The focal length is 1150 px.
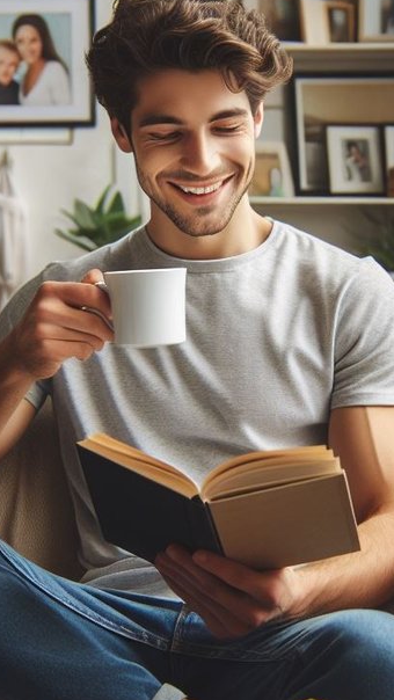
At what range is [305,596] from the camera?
4.10 feet

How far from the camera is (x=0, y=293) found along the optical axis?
4664mm

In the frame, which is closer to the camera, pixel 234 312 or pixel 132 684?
pixel 132 684

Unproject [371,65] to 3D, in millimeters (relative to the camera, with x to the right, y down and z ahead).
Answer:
(712, -1161, 4718)

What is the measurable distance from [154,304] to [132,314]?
0.09 feet

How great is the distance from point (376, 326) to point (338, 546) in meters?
0.58

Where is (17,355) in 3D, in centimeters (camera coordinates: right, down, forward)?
(-23, 1, 148)

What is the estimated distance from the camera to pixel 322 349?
1649 millimetres

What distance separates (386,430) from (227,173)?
437mm

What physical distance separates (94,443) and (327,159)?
3.56m

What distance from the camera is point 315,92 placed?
15.4 ft

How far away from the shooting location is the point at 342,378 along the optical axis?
163 centimetres

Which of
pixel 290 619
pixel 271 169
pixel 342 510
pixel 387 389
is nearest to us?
pixel 342 510

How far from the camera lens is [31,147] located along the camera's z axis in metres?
4.68

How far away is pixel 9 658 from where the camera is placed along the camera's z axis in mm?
1271

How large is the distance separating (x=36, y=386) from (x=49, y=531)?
0.74ft

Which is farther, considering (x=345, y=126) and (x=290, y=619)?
(x=345, y=126)

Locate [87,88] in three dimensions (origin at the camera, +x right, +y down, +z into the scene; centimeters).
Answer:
(-44, -106, 467)

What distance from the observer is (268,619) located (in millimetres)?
1197

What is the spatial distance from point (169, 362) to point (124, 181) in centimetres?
310

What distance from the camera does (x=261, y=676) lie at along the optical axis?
1.31 m

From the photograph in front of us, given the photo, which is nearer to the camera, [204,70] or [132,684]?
[132,684]

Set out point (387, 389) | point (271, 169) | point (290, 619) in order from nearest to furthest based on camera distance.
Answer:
1. point (290, 619)
2. point (387, 389)
3. point (271, 169)
